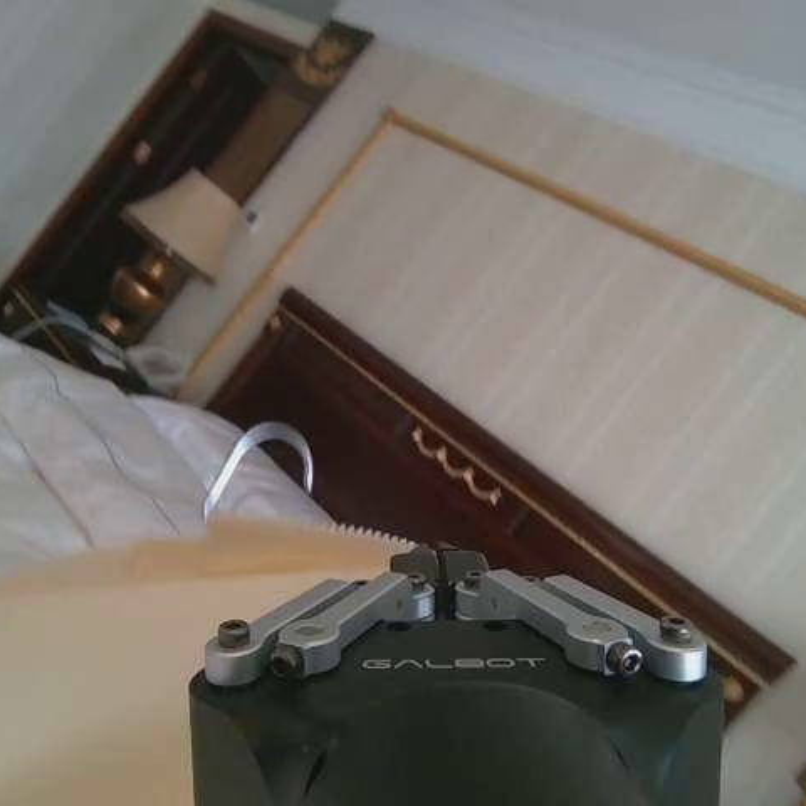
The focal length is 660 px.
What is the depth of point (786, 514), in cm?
163.2
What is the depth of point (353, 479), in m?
2.14
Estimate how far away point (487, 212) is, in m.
2.30
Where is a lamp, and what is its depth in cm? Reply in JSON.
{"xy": [187, 222], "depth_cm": 247.6}
